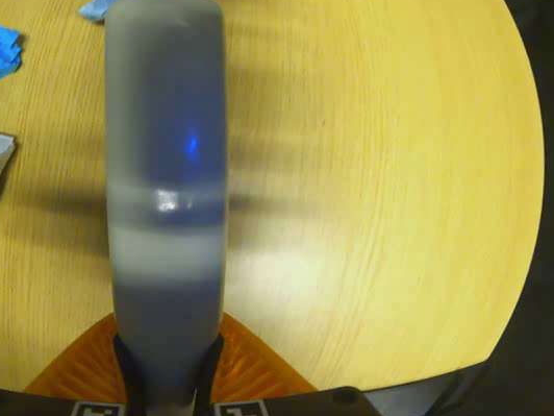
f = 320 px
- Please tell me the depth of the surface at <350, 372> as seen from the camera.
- approximately 235 mm
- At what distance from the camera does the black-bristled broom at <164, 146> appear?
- approximately 80 mm
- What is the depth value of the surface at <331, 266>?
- approximately 208 mm
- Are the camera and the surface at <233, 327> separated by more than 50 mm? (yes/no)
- yes
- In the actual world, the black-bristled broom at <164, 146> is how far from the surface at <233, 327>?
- approximately 85 mm
